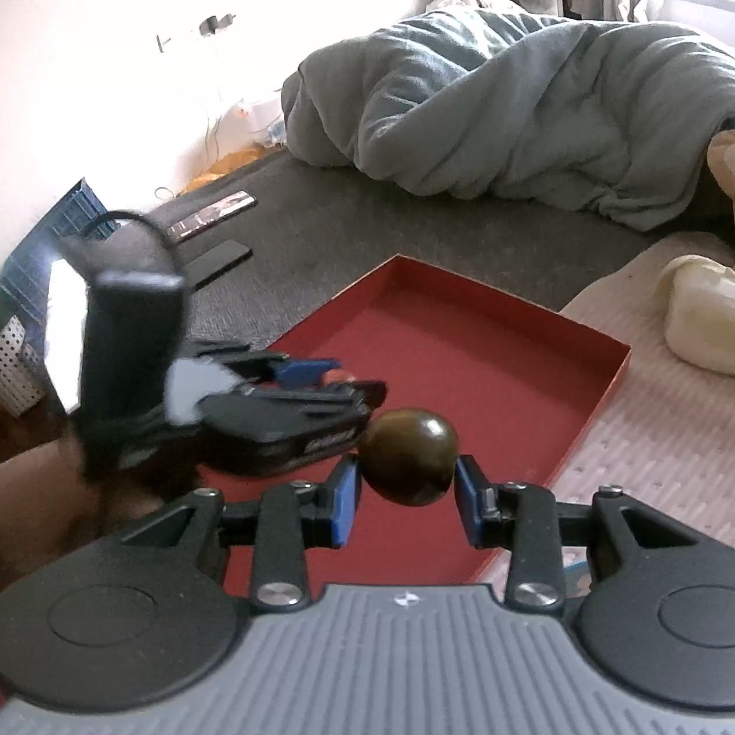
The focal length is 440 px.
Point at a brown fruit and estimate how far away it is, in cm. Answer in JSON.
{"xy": [408, 449], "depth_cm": 12.8}
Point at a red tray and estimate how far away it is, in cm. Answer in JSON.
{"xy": [520, 378], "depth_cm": 32.2}
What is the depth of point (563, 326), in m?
0.316
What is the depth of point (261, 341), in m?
0.396
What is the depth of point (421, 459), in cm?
12.8
